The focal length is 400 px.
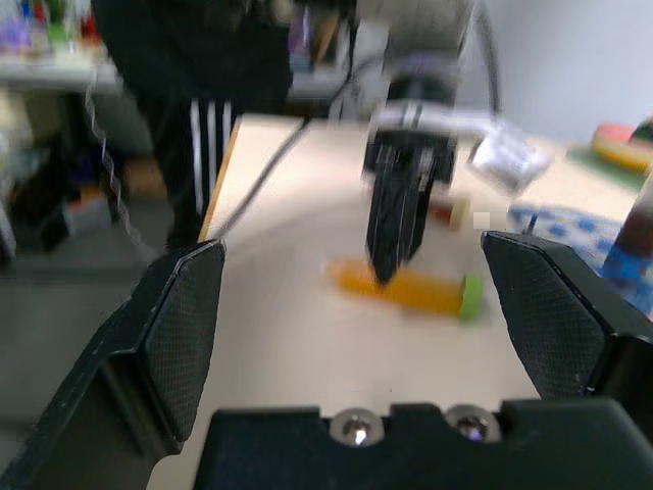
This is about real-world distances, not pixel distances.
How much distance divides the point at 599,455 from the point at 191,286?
0.068 m

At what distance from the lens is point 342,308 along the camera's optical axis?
0.928ft

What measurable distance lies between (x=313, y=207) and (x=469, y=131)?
201mm

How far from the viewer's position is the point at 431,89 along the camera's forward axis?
254mm

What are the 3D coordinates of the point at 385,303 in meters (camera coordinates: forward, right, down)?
(0.290, 0.045, 0.043)

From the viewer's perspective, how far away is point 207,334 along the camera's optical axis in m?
0.085

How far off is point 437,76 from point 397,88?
26 mm

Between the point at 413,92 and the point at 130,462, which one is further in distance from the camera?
the point at 413,92

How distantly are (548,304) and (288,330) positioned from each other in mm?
202

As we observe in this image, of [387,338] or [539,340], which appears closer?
[539,340]

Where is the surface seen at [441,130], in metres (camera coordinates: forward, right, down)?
(0.237, 0.070, -0.066)

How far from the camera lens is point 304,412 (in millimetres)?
53

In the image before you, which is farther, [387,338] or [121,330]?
[387,338]

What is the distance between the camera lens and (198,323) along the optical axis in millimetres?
80

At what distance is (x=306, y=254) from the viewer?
0.337 metres

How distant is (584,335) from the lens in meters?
0.066

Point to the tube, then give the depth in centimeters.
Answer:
[413,289], 27.7 centimeters

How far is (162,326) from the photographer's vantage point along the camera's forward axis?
66mm
